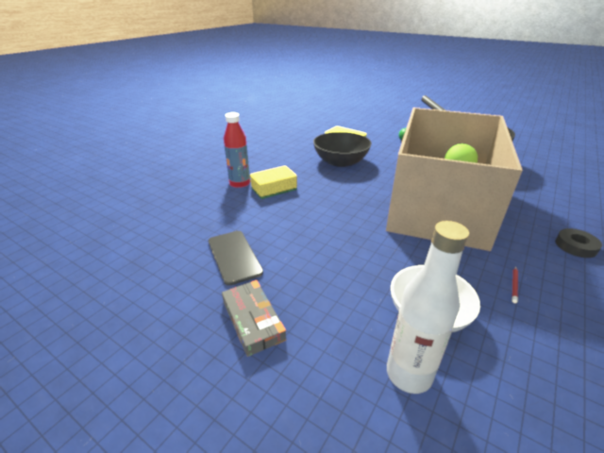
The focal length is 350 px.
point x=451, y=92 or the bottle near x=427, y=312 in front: The bottle near x=427, y=312
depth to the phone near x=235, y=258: 25.4 inches
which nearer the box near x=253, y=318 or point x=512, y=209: The box near x=253, y=318
